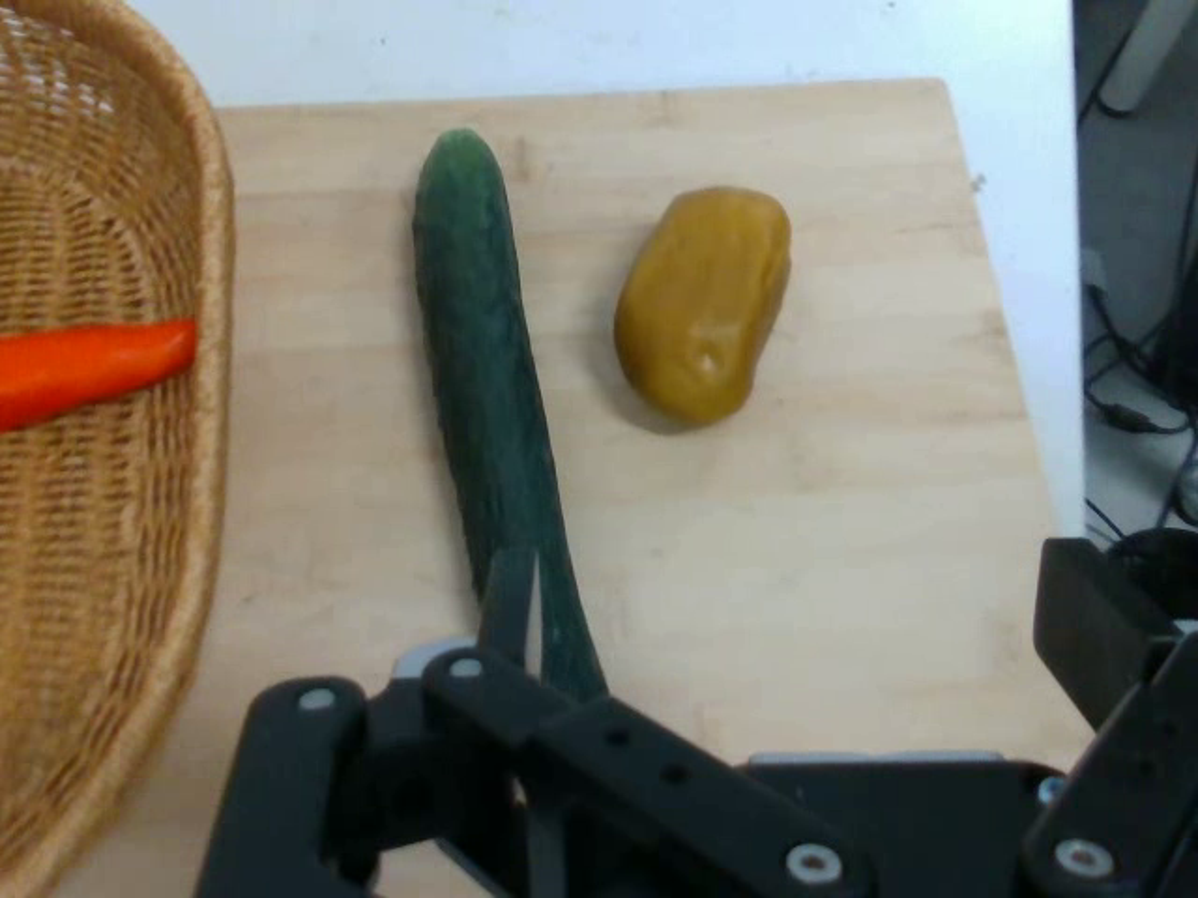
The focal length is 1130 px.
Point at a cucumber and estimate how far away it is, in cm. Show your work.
Location: (468, 272)
Endpoints: (442, 431), (541, 411)
Apparent size = sqrt((541 - 442)**2 + (431 - 411)**2) = 101 px
Actual size ~ 3.6 cm
Depth = focal length * actual size / apparent size = 1130 * 3.6 / 101 = 40.3 cm
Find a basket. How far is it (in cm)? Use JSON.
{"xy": [115, 169], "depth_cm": 45.5}
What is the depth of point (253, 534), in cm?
40.5
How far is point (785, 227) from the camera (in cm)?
42.1
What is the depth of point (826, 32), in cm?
53.6
